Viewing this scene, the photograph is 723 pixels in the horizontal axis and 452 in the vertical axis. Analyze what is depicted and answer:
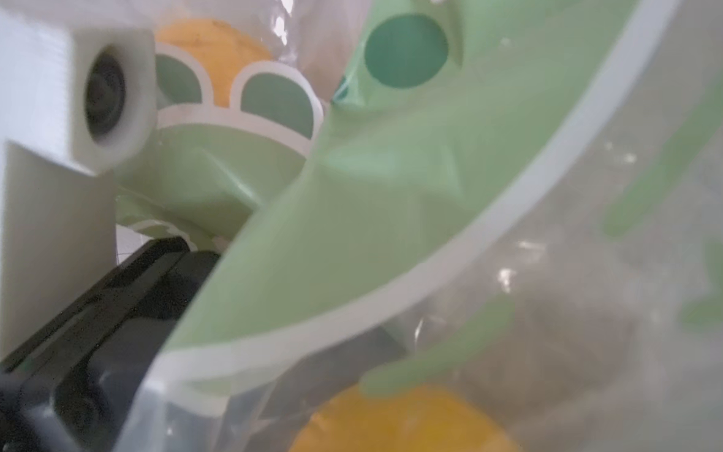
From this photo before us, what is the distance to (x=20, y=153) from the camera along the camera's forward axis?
9.8 centimetres

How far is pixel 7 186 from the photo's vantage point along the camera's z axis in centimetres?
9.8

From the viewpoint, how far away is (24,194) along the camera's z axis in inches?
4.04

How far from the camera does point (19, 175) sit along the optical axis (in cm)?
9.9

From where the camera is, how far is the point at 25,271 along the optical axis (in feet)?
0.359

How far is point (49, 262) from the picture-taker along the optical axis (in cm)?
11.6
